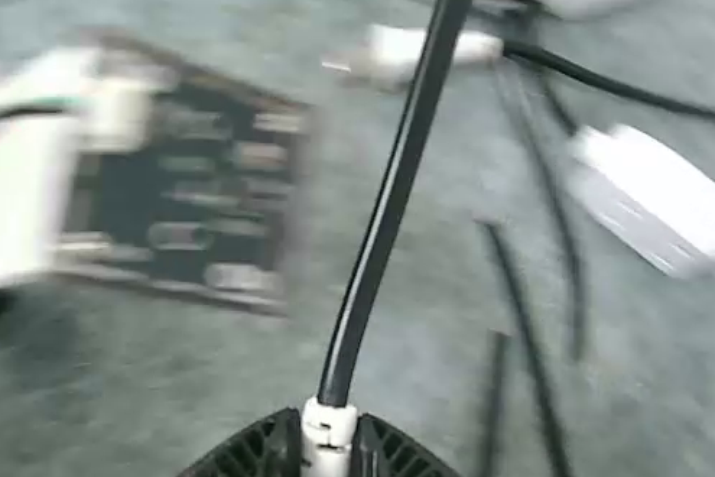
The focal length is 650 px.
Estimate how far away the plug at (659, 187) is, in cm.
20.8
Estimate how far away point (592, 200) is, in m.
0.226
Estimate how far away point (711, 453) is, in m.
0.224
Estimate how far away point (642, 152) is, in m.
0.209
